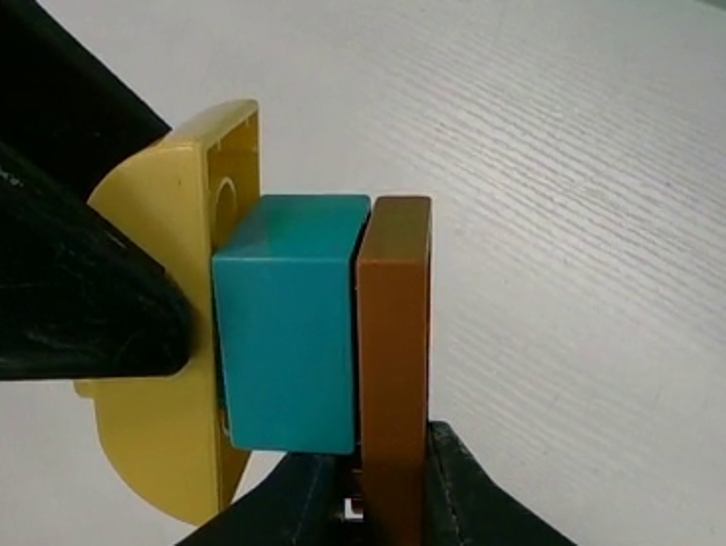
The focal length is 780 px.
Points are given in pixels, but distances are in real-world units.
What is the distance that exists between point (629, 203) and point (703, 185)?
2.7 cm

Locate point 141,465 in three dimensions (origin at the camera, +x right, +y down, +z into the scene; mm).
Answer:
(-35, 30, 122)

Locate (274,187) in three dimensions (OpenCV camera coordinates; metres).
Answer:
(-0.041, -0.039, 0.367)

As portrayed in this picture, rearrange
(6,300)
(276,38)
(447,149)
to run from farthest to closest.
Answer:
(276,38), (447,149), (6,300)

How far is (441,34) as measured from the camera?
0.35 m

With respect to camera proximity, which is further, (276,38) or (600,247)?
(276,38)

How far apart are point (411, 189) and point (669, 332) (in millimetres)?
121

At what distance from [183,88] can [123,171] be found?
314mm

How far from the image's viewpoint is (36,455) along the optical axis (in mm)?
386

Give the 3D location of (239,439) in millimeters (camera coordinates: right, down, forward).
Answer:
(-19, 25, 118)

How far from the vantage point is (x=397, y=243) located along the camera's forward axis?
0.11 meters

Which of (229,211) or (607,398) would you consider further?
(607,398)

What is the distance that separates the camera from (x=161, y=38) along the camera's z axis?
42.1 centimetres

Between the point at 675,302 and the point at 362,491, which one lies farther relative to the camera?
the point at 675,302

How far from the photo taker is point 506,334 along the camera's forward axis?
0.30 meters

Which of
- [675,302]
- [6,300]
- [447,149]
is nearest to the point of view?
[6,300]

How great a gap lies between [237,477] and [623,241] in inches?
8.33

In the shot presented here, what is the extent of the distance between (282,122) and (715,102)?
188mm

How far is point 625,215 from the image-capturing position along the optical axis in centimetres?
29.7

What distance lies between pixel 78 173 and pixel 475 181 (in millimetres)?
217

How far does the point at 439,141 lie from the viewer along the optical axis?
338 millimetres

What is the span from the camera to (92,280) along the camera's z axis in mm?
102

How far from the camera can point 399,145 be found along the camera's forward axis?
34.6 centimetres
